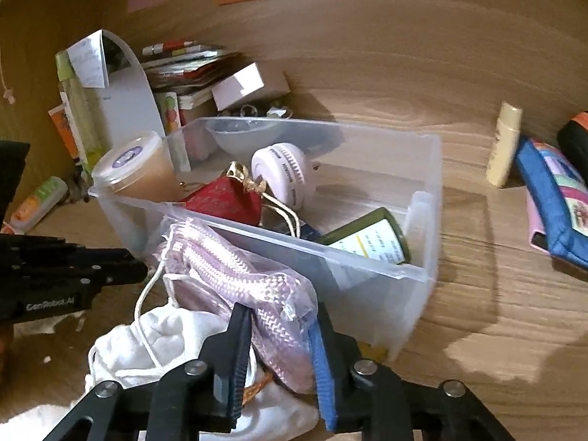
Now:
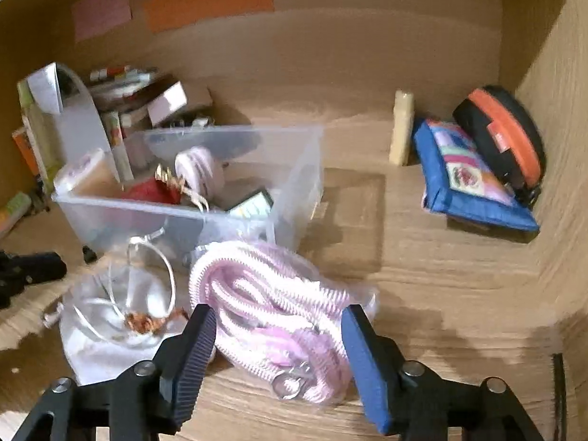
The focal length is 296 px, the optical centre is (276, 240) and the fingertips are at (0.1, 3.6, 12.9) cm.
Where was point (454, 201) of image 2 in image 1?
[575, 245]
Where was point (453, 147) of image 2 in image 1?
[565, 178]
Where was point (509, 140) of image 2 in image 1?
out of view
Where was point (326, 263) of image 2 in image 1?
[441, 309]
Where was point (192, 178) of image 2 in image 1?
[278, 182]
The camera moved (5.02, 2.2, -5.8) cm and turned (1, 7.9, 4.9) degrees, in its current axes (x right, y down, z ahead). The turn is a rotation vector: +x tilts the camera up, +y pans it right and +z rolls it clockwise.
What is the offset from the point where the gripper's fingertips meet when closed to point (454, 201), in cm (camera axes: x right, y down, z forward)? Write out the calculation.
Same point in image 1: (575, 245)
Lens distortion: too large to triangulate
Depth by eye ≈ 22.4 cm
Right of the camera ≈ 15.6 cm
Down from the camera ≈ -3.4 cm
Offset = (right, down, depth) − fingertips = (15.6, -3.4, 22.4) − (0.1, 3.6, 12.9) = (15.5, -7.0, 9.5) cm
Between the fingers? no
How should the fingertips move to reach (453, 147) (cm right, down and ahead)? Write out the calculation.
Same point in image 1: (565, 178)
Lens distortion: too large to triangulate
Depth by eye ≈ 26.0 cm
Right of the camera ≈ 18.6 cm
Down from the camera ≈ -9.8 cm
Offset = (right, down, depth) − fingertips = (18.6, -9.8, 26.0) − (0.1, 3.6, 12.9) = (18.5, -13.4, 13.1) cm
Between the fingers? no
